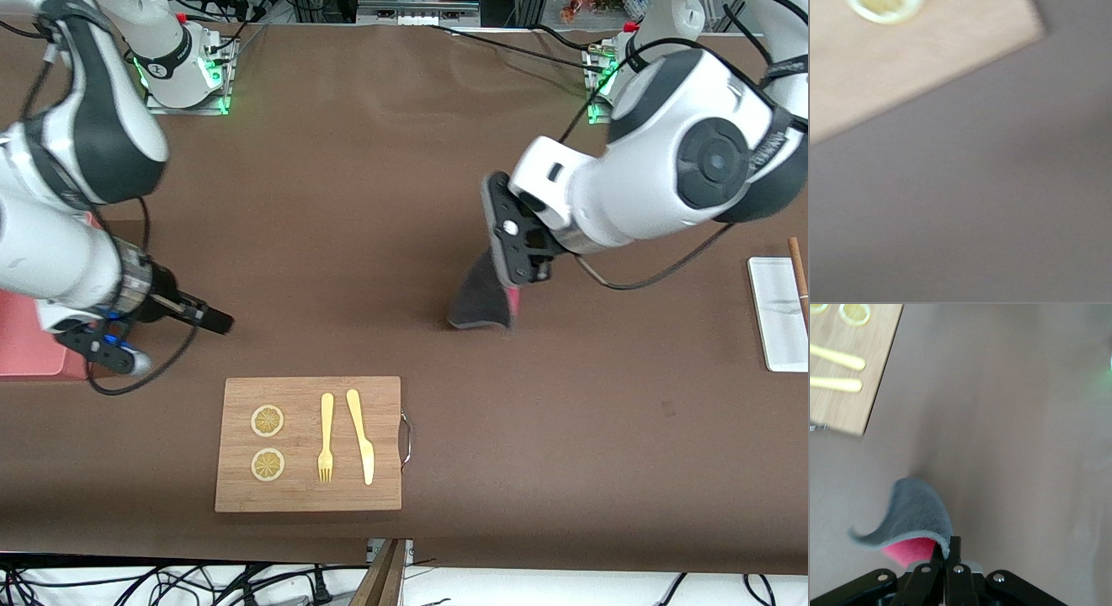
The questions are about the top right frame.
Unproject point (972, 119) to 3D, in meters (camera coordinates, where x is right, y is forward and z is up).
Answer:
(0.008, 0.424, 0.024)

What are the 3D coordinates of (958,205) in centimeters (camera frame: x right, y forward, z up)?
(-0.3, 44.6, -4.3)

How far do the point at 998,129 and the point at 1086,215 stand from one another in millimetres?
97

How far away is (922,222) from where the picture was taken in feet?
1.487

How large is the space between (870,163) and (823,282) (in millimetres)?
120

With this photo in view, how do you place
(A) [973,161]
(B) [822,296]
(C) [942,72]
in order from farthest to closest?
1. (B) [822,296]
2. (A) [973,161]
3. (C) [942,72]

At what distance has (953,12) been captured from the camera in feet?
1.286

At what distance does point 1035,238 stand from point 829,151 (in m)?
0.180

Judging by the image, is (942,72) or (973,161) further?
(973,161)

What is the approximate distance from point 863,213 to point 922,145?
7.9cm

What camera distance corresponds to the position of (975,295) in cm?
46.7

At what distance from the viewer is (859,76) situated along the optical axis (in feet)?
1.353

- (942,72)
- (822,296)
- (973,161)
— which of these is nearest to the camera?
(942,72)

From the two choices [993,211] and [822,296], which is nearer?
[993,211]

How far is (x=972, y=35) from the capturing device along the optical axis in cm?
39.6

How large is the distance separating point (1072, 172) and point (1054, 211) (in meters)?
0.035

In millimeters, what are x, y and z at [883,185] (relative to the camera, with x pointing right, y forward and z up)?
(-63, 447, -28)

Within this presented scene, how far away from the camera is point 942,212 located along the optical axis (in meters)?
0.449

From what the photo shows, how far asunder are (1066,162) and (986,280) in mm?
119

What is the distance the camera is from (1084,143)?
1.382ft

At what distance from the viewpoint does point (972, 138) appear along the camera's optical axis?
1.406 feet

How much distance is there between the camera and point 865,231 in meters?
0.461
